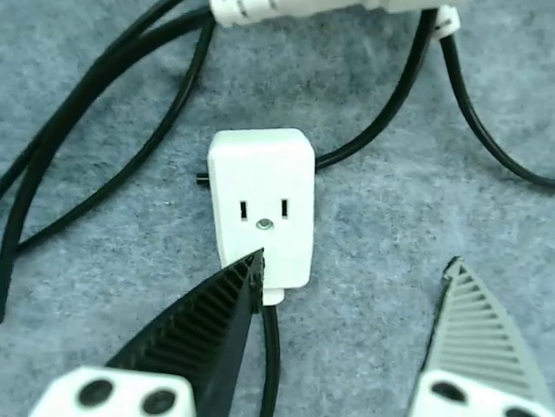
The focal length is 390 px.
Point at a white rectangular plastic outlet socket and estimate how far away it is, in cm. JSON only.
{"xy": [262, 204], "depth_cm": 11.6}
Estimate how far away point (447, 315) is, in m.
0.096
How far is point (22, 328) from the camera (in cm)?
13.4
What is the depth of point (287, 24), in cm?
12.3
